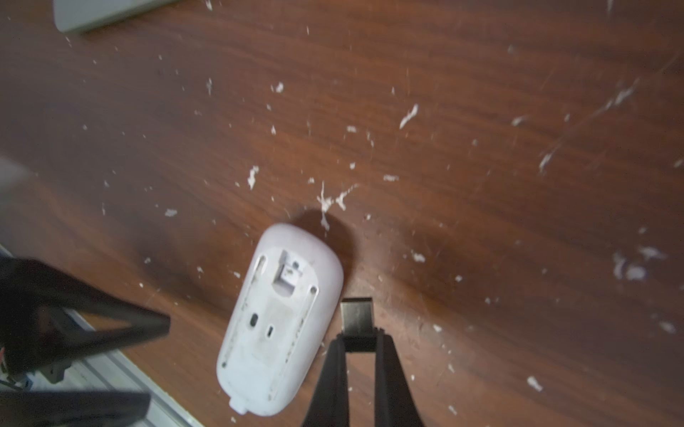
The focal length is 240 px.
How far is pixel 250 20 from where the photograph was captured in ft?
0.510

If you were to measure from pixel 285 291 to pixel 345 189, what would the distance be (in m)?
0.063

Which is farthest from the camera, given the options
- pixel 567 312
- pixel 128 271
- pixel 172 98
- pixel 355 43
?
pixel 128 271

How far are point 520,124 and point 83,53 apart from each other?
0.350m

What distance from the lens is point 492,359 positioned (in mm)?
123

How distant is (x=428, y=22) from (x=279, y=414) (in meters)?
0.246

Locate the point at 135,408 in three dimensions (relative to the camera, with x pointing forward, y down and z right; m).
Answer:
(0.119, 0.090, -0.108)

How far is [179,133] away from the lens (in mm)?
183

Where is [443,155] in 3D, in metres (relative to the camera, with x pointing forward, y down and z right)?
(0.123, -0.029, 0.047)

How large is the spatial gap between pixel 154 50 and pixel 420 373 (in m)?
0.285

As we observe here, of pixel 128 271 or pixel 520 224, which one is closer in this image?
pixel 520 224

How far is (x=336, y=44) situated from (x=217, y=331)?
206mm

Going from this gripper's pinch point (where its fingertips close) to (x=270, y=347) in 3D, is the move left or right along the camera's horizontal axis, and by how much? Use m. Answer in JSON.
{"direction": "left", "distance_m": 0.045}

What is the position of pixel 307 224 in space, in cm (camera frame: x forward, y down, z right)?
(15.2, 0.6, -2.8)

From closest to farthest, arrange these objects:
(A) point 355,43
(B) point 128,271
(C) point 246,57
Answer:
(A) point 355,43
(C) point 246,57
(B) point 128,271

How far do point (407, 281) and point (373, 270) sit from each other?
20mm

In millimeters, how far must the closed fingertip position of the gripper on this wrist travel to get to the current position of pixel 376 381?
23

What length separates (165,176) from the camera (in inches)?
7.53

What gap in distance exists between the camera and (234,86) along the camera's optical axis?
163 mm

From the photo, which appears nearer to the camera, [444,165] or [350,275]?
[444,165]

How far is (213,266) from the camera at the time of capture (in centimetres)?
18.1

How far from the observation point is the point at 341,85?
0.139 m

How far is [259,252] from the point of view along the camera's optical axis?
0.133 m

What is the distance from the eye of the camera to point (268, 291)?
0.425 feet

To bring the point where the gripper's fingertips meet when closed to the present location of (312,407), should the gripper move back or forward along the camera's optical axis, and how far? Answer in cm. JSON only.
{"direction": "back", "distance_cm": 3.0}

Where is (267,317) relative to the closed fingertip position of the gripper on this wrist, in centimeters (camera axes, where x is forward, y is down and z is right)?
(3.4, 0.1, -4.7)

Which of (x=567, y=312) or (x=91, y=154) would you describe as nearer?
(x=567, y=312)
